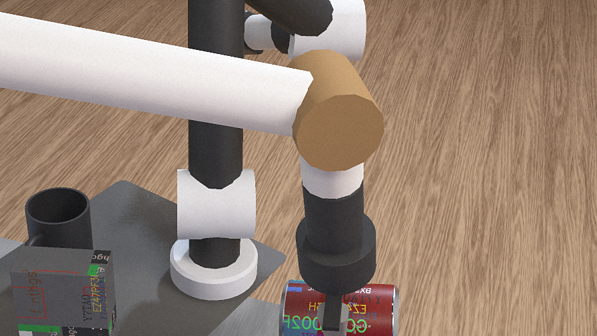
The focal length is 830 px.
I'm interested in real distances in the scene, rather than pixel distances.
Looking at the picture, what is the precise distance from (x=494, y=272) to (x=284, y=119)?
200.1 centimetres

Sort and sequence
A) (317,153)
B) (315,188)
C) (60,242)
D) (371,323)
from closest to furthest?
(317,153) < (315,188) < (371,323) < (60,242)

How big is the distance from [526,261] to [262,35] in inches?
64.04

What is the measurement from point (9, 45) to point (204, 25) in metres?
0.42

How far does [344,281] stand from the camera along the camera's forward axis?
27.49 inches

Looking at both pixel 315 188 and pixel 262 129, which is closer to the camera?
pixel 262 129

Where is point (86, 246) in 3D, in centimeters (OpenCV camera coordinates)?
(-25.9, 9.6, 101.2)

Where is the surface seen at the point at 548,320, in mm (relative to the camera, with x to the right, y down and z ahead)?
(695, 424, 2305)

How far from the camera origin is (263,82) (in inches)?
22.51

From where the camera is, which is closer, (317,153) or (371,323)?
(317,153)

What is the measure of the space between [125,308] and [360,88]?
1.780 ft

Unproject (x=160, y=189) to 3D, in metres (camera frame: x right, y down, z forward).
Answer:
(-0.448, 0.068, 2.682)

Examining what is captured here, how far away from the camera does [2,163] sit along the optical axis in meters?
2.73

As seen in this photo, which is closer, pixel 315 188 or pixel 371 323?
pixel 315 188

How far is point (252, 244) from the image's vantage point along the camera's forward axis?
106.9 cm

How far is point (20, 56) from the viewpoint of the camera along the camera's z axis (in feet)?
1.73

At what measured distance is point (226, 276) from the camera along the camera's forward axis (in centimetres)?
101.5

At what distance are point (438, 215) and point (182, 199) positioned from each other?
1.81 m

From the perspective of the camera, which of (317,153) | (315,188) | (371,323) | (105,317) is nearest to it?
(317,153)

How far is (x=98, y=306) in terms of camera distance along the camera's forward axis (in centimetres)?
79.8

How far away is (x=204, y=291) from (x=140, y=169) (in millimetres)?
1807

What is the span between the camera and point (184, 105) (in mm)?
563

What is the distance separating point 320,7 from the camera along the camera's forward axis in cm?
103.5
